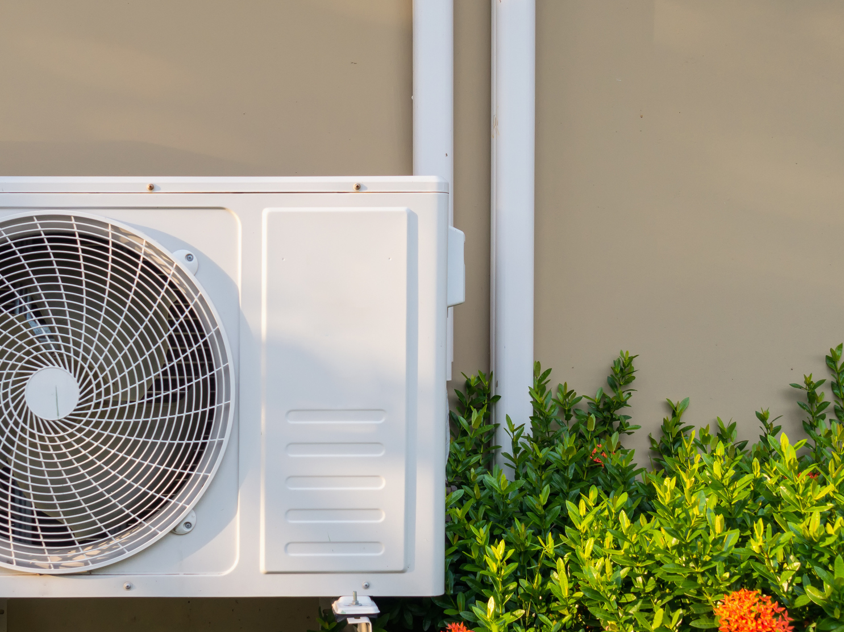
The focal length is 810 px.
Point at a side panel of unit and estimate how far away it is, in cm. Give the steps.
Location: (336, 388)
Edges: (333, 569), (340, 208)
Size in the image = sqrt((340 - 333)**2 + (569 - 208)**2) = 361 px
Real size ~ 48.1 cm
Distance from the camera = focal length * real size / size in the image = 810 * 48.1 / 361 = 107.9 cm
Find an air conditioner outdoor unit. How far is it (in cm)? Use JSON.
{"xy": [153, 388], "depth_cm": 106.2}
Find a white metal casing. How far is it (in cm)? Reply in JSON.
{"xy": [293, 379], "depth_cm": 107.9}
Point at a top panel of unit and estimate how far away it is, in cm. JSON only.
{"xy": [153, 185], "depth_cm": 107.7}
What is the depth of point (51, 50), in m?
1.528
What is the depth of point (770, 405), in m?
1.644
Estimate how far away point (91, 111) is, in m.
1.538
